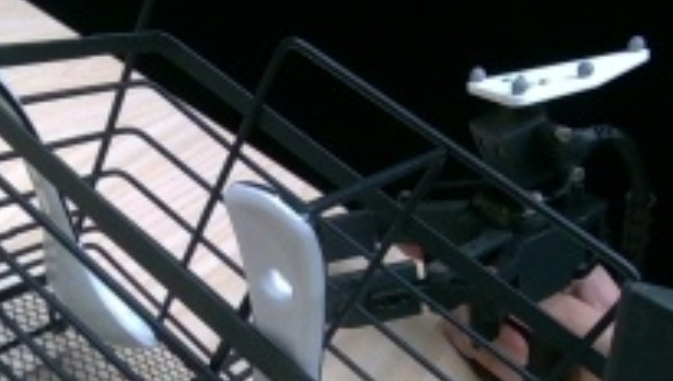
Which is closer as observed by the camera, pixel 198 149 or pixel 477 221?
pixel 477 221

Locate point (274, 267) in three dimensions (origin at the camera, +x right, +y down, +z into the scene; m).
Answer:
(-0.011, 0.013, 0.119)

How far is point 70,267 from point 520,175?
0.670 feet

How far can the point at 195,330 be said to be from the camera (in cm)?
30.9

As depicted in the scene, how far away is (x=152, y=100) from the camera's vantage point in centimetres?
47.8

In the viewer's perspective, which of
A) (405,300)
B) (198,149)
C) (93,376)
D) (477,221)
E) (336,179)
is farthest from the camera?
(198,149)

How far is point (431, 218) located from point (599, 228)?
0.237ft

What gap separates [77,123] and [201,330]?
0.169 metres

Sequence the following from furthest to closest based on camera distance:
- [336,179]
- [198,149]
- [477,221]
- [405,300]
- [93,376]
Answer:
[198,149]
[477,221]
[405,300]
[93,376]
[336,179]

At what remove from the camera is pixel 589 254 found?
330 mm

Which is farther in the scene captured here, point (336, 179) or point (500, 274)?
point (500, 274)

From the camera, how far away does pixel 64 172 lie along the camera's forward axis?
0.471ft

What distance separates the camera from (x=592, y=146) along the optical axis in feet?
1.067

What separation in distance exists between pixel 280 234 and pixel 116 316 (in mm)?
123

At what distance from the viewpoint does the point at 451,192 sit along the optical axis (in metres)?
0.371

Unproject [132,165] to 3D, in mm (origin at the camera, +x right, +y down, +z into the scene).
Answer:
(-116, -14, 399)

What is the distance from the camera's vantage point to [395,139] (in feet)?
4.128

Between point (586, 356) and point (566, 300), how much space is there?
0.514 ft

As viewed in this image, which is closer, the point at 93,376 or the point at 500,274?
the point at 93,376

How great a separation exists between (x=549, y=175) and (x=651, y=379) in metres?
0.242

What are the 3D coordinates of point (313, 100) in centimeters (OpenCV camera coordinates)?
(-4.5, -15.9, 130.5)

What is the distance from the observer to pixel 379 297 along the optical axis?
0.297 meters

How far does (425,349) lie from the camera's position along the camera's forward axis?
1.214 feet
